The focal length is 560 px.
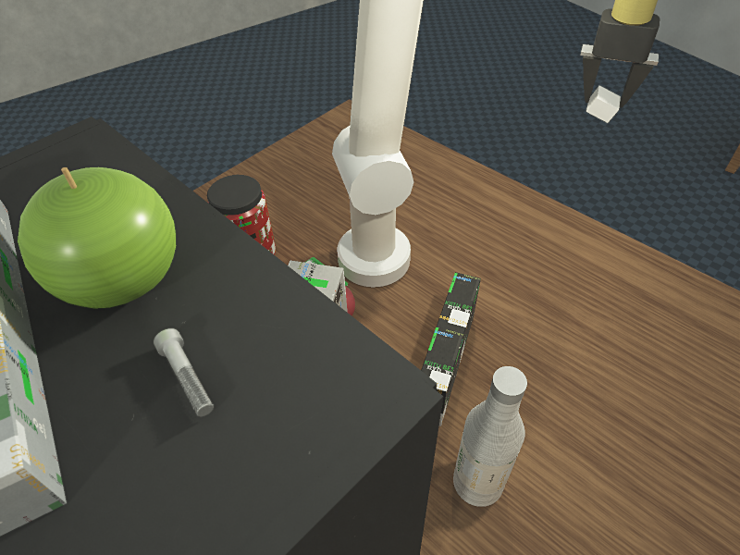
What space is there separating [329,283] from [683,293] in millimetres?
565

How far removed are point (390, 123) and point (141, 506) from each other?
0.56 m

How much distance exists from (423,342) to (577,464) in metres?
0.26

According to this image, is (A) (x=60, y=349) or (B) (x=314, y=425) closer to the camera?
(B) (x=314, y=425)

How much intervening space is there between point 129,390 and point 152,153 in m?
2.58

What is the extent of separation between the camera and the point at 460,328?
2.333 feet

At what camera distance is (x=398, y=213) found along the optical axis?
991mm

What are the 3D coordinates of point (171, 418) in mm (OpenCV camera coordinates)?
(-88, 62, 247)

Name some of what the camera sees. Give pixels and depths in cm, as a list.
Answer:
- box [451, 335]: 70.5 cm
- bottle [491, 440]: 54.0 cm
- block [603, 104]: 78.9 cm
- bolt [183, 370]: 25.2 cm

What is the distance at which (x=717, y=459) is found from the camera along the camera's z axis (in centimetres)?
68.2

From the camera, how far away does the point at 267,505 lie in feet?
0.73

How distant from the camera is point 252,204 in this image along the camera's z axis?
81.9cm

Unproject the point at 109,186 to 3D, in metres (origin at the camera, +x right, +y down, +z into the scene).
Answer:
(-0.120, -0.042, 0.257)

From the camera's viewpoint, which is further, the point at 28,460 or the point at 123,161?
the point at 123,161

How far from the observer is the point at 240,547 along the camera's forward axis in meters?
0.21

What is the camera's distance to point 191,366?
0.840 ft

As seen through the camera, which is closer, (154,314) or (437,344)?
(154,314)

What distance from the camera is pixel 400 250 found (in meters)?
0.88
